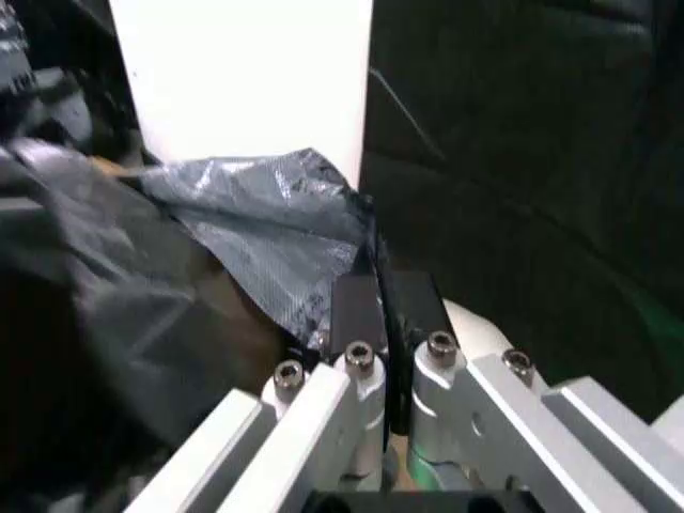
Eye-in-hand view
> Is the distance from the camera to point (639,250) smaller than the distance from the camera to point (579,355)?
Yes.
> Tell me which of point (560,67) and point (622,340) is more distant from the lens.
Point (622,340).
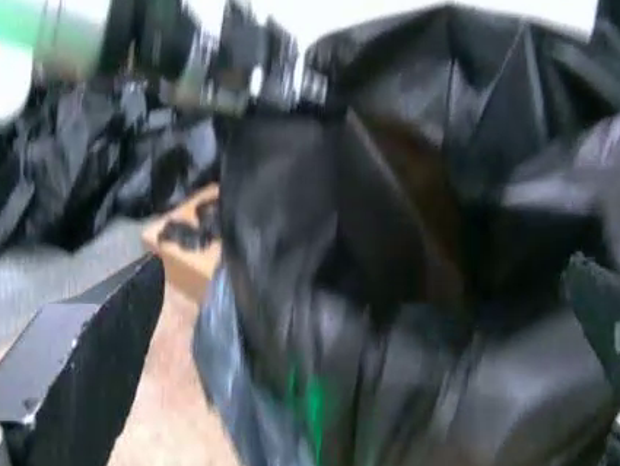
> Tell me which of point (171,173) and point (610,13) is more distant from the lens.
Point (171,173).
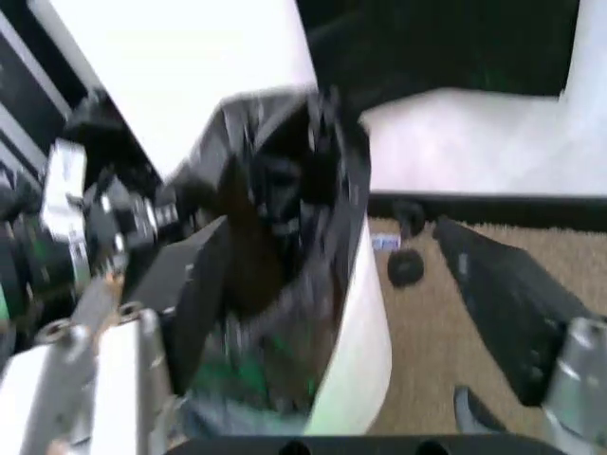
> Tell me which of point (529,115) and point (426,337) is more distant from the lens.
Point (426,337).
